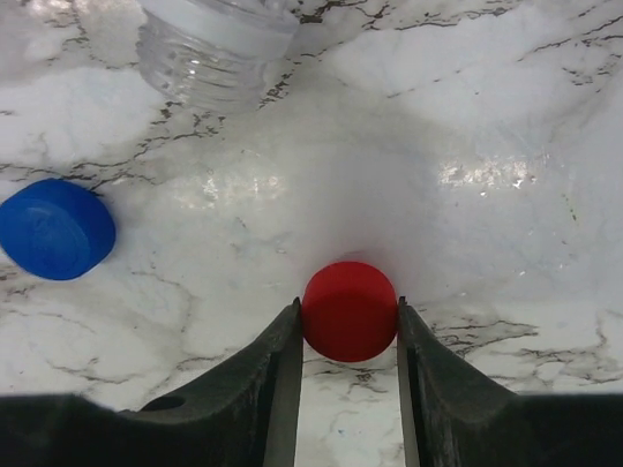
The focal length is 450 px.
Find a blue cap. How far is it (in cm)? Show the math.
Position in the image: (55, 227)
Edges: (19, 264), (91, 193)
Size in the image = √((91 − 19)² + (264 − 193)²) = 101 px
True size ≈ 3.1 cm
Distance from the camera = focal length × true size / size in the image = 450 × 3.1 / 101 = 13.8 cm
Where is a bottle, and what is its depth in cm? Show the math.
Position in the image: (211, 35)
Edges: (137, 45), (287, 45)
Size in the image = 287 − 137 = 150 px
True size ≈ 3.0 cm
Distance from the camera = focal length × true size / size in the image = 450 × 3.0 / 150 = 9.0 cm
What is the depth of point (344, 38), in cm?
11.9
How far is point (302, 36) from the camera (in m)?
0.119
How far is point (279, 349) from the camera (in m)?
0.105
